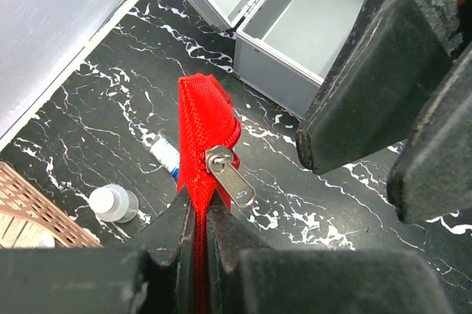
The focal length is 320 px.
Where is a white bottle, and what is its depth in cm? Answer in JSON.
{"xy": [114, 204], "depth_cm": 36.9}
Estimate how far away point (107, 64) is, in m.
0.51
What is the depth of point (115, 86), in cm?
50.0
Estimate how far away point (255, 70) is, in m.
0.43
